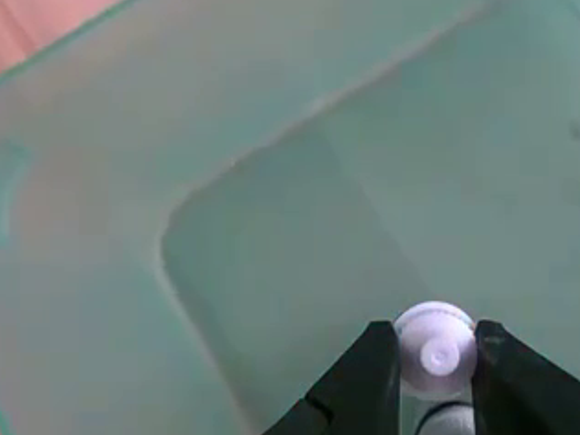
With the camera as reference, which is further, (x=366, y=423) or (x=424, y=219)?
(x=424, y=219)

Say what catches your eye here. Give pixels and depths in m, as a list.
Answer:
- teal bin (61,188): 0.173 m
- food coloring bottle (432,347): 0.103 m

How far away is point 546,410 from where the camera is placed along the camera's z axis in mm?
65

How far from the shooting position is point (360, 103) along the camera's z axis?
15.8cm

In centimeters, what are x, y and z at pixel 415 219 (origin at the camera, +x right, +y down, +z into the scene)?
(3.3, 0.0, 15.0)

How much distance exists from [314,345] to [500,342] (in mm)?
70

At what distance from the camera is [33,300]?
0.171m

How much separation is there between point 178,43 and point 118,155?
3.5cm

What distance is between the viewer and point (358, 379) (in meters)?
0.078

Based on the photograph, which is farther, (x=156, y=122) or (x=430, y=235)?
(x=156, y=122)

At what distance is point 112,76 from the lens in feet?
0.573

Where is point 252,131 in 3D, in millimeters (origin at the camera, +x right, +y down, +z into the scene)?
(-9, -23, 163)

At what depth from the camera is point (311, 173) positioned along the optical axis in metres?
0.158

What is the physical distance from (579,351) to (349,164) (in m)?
0.075

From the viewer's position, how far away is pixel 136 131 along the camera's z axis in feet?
0.560

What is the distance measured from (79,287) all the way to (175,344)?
31 millimetres

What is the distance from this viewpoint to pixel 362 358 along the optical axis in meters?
0.085

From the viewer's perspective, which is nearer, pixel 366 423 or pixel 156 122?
pixel 366 423
